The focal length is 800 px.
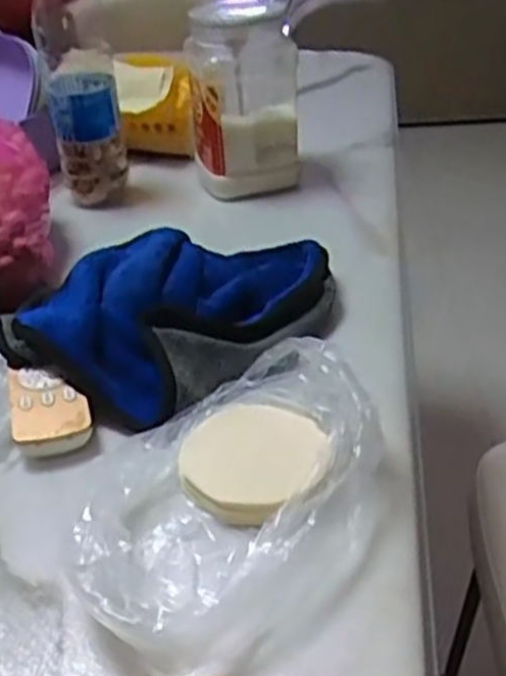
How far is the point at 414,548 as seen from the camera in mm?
403

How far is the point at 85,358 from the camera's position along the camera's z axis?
48.7 cm

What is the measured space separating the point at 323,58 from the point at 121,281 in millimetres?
648

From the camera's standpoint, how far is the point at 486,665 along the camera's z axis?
3.913ft

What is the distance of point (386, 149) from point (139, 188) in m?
0.250

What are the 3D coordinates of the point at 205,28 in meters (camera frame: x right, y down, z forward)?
(-0.040, -0.258, 0.675)

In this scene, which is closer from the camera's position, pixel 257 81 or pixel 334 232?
pixel 334 232

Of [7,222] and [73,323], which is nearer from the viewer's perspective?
[73,323]

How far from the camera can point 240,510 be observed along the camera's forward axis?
40.6cm

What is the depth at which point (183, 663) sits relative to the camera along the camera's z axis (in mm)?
329

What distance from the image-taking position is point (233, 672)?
341 mm

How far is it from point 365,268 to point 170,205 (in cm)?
22.8

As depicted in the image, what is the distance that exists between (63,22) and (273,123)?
19.4cm

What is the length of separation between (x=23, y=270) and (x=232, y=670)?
0.345 meters

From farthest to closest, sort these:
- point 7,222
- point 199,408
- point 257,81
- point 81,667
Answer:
point 257,81, point 7,222, point 199,408, point 81,667

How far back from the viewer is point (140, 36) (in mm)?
1440

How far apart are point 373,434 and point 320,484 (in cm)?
5.4

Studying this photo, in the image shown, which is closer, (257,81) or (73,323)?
(73,323)

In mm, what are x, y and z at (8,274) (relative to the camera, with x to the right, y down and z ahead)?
(-176, -46, 570)

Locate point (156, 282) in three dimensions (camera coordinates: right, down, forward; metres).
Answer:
(-0.065, -0.037, 0.536)

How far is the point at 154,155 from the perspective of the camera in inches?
32.47

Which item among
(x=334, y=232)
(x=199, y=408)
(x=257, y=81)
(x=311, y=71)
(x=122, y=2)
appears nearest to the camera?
(x=199, y=408)

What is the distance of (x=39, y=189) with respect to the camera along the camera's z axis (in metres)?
0.618
